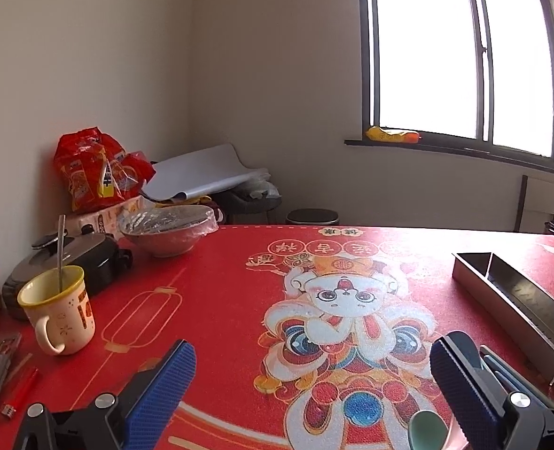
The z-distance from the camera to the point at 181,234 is 50.4 cm.
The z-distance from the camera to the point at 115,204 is 67.5 cm.
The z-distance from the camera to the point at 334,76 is 122.7 cm.
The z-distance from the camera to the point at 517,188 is 118.8 cm.
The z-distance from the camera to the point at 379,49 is 124.0 cm.
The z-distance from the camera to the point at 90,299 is 39.6 cm.
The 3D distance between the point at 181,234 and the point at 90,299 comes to 20.1 cm.
